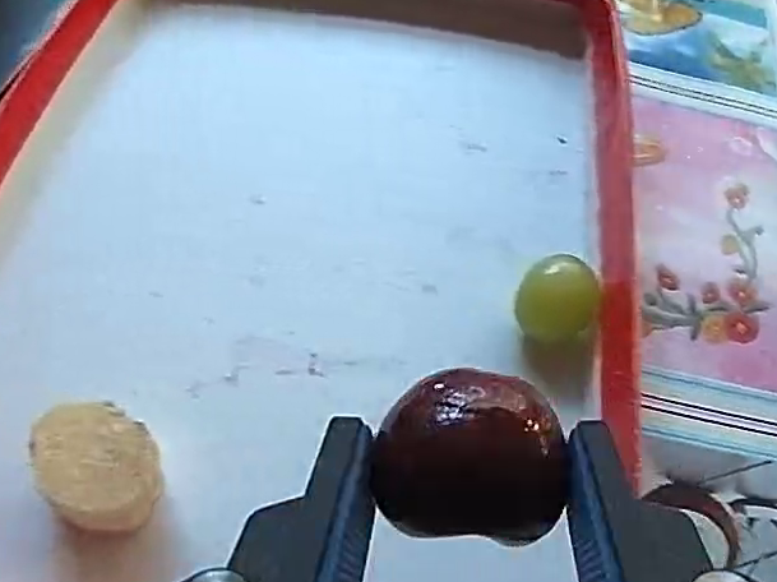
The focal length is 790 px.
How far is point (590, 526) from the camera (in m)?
0.10
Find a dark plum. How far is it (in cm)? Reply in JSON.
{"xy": [470, 456], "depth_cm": 11.1}
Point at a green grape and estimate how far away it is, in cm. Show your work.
Pixel: (556, 299)
Edge pixels: (557, 254), (557, 345)
Apparent size = 345 - 254 = 91 px
Actual size ≈ 2.6 cm
Distance = focal length × actual size / apparent size = 790 × 2.6 / 91 = 22.6 cm
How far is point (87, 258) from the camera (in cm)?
22.4
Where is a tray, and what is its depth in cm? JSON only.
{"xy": [614, 92], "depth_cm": 26.7}
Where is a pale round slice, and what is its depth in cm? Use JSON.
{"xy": [93, 469], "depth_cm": 16.2}
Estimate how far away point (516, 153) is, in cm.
27.6
